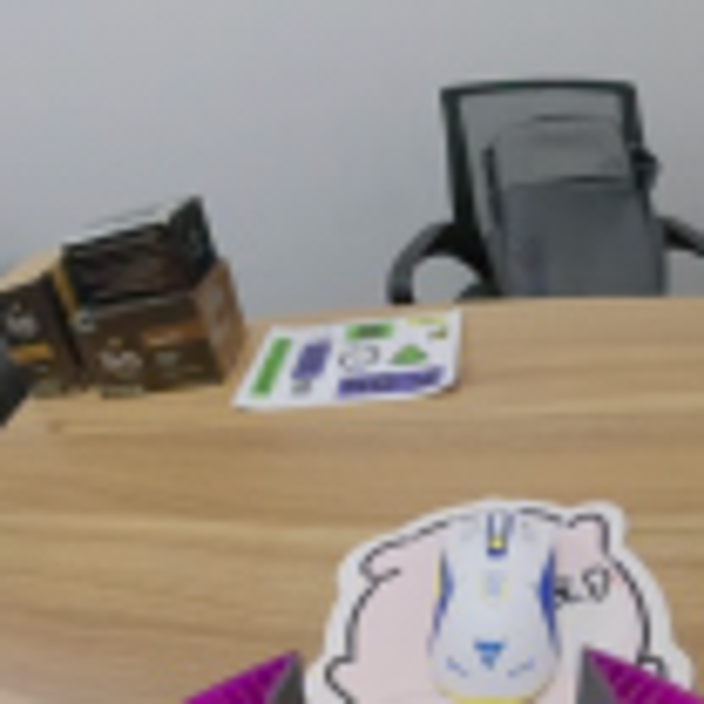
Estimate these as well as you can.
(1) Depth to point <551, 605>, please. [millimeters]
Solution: approximately 265 millimeters
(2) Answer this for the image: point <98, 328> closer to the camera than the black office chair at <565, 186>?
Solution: yes
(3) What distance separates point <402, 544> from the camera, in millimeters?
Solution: approximately 351 millimeters
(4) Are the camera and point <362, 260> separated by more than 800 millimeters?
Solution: yes
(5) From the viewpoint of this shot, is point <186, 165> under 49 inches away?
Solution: no
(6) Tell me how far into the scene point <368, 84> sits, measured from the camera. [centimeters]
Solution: approximately 148.4 centimeters
